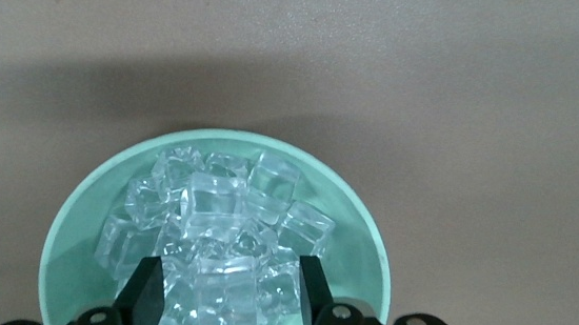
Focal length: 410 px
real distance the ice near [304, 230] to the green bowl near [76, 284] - 0.101 m
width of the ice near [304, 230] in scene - 0.022 m
